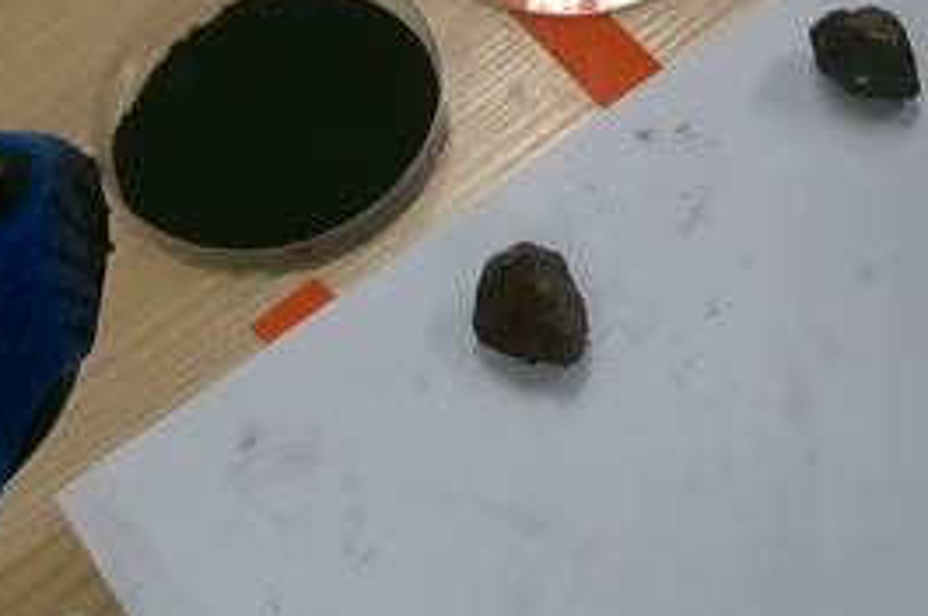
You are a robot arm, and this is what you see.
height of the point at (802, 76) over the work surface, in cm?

approx. 0.0 cm

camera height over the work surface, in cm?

approx. 29.4 cm

